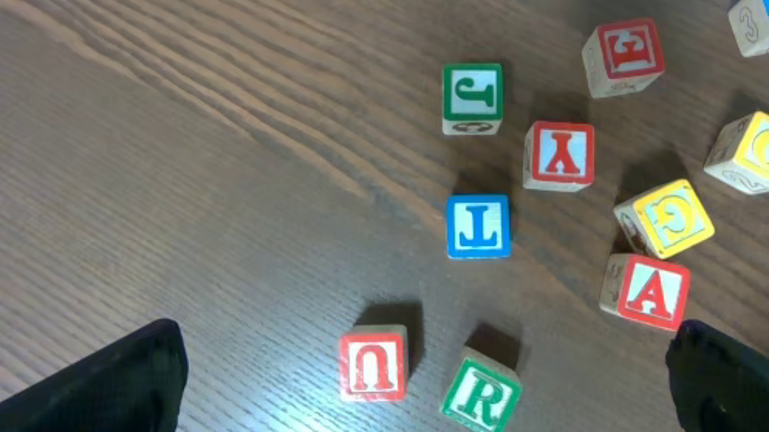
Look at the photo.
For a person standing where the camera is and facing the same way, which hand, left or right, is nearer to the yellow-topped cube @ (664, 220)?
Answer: right
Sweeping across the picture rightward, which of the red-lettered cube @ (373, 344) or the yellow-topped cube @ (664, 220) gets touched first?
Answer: the red-lettered cube
